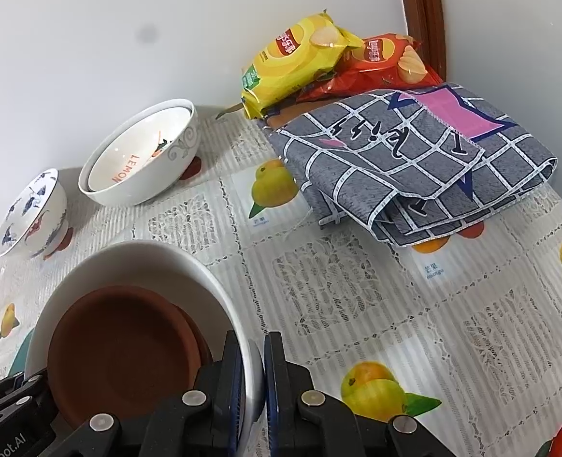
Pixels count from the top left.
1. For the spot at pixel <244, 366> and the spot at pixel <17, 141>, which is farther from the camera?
the spot at pixel <17, 141>
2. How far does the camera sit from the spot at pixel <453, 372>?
17.3 centimeters
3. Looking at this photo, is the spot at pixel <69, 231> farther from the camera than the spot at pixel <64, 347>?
yes
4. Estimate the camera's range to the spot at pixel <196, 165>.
39.8 centimeters
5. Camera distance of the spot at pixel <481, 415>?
14.6 centimeters
